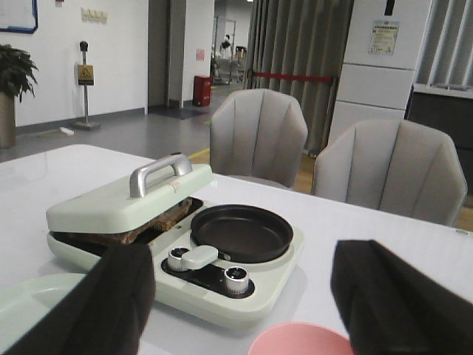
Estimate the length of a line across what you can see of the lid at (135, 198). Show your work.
True span ~ 25.8 cm
Edges: (61, 232), (208, 166)
Apparent span = sqrt((208 - 61)**2 + (232 - 166)**2) = 161 px
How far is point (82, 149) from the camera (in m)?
1.15
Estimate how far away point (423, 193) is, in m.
1.22
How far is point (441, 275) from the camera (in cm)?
65.2
